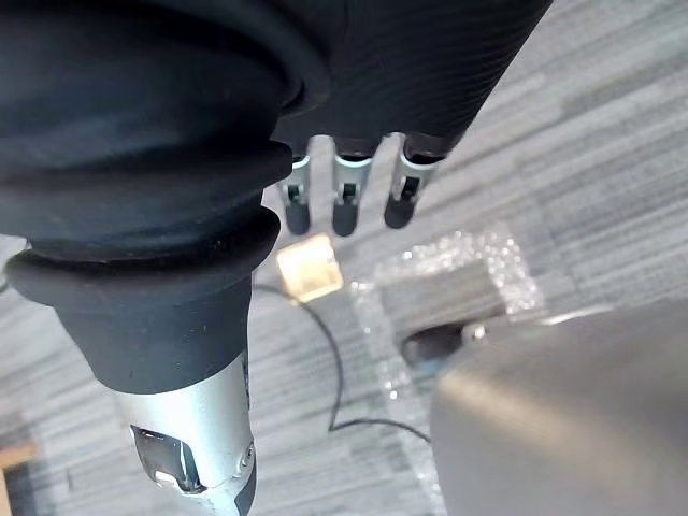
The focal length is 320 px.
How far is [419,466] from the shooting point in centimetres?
56.6

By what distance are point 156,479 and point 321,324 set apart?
1.854 ft

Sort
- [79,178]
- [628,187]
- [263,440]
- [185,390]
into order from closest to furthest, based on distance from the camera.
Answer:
[79,178] < [185,390] < [628,187] < [263,440]

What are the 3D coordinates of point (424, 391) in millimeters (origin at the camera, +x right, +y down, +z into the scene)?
(155, 212, 569)

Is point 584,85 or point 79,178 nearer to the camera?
point 79,178

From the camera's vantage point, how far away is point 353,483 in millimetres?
589

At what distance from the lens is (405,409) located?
57.4cm

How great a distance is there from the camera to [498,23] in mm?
50

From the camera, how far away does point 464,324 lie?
1.837 ft

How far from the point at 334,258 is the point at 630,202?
19.27 inches

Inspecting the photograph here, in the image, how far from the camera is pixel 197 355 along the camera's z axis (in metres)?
0.06

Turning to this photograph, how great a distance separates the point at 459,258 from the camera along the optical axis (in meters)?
0.56

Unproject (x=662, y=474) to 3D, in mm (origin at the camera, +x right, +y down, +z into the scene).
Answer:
(93, 58, 89)

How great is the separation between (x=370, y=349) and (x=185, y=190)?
0.58 meters

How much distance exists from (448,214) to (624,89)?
1.117ft

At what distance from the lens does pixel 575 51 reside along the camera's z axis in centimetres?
54.9

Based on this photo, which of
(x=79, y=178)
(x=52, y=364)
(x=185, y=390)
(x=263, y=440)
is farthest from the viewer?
(x=52, y=364)

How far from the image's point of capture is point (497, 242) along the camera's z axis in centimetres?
54.7

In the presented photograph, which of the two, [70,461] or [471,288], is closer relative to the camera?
[471,288]

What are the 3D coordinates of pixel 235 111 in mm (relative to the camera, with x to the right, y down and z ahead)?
(-14, -23, 46)

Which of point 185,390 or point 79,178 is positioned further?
point 185,390

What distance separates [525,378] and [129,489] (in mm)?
876

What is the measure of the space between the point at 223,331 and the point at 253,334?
0.64 metres
